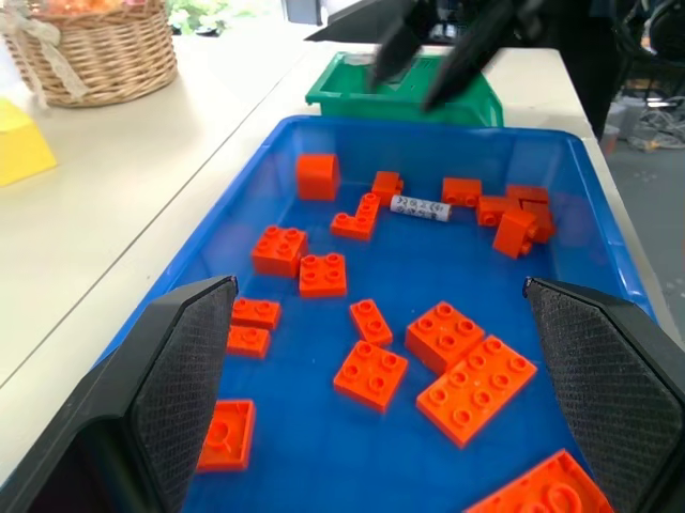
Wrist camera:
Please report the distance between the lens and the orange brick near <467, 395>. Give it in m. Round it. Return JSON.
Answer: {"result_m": 0.21}
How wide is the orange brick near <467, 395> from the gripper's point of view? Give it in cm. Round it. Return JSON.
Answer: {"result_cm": 3}
